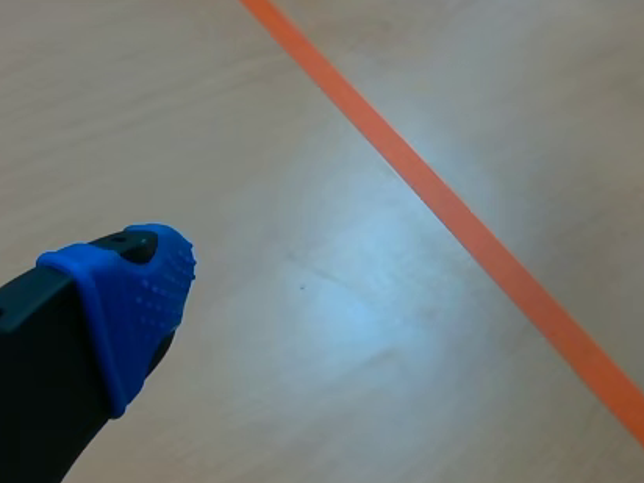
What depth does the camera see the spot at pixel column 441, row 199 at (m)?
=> 0.367
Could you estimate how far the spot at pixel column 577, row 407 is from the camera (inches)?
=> 11.6
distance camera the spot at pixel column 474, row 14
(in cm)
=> 46.4
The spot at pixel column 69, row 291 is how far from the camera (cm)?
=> 8.8
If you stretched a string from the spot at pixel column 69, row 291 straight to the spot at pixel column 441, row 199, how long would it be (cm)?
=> 30.1
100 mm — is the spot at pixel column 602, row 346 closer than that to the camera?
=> no
